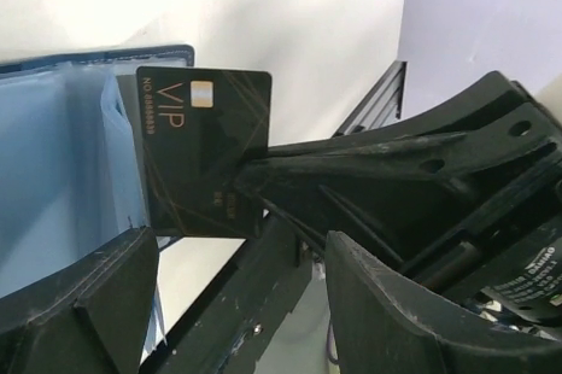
Query: A hand sweeping in sideways from the left side of the frame would come level with which one first, the black card @ (204, 116) or the wallet @ (53, 150)?
Result: the wallet
Query: Would the right arm have the shorter reach to the wallet @ (53, 150), if arms stood at the photo's left and right edges?
Result: no
